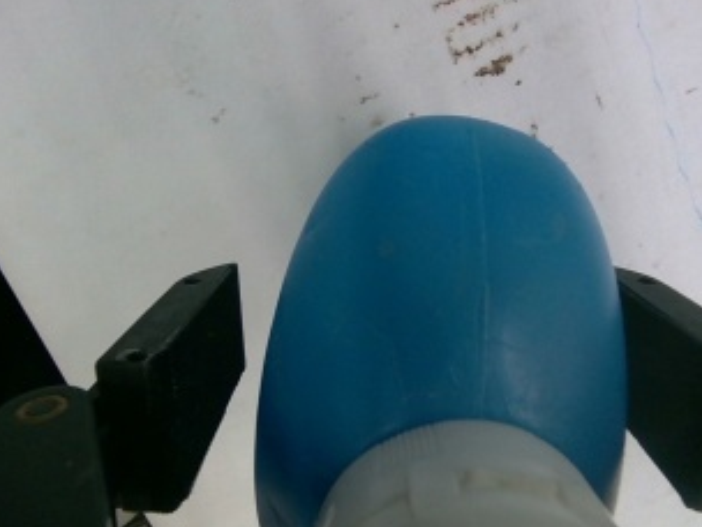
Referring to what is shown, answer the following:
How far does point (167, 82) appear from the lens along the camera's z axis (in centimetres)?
21.4

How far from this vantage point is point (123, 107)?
0.711ft

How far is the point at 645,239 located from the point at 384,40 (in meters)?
0.145

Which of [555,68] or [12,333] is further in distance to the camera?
[12,333]

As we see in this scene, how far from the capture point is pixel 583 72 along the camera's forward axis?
20.9 cm

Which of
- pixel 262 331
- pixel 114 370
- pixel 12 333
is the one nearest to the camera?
pixel 114 370

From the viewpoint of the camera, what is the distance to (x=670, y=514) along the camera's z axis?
9.94 inches

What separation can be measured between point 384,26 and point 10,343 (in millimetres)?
312

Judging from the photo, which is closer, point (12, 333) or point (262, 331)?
point (262, 331)

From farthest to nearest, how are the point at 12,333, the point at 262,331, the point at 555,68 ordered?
the point at 12,333 > the point at 262,331 > the point at 555,68

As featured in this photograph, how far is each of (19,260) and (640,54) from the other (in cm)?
28.7

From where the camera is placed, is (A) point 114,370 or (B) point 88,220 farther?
(B) point 88,220

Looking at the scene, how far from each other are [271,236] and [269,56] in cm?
7.6

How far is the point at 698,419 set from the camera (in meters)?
0.076

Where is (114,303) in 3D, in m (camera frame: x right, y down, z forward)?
(-0.110, 0.019, 0.235)

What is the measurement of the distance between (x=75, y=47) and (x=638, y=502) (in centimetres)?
34.1

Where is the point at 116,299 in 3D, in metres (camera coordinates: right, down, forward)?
(-0.108, 0.017, 0.235)

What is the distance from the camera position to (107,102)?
216 mm

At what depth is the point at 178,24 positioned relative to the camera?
0.209 m

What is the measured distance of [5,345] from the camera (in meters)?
0.335

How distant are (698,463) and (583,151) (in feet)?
0.550

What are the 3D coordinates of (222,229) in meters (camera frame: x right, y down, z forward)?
(-0.057, -0.015, 0.227)

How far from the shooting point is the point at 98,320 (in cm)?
23.7
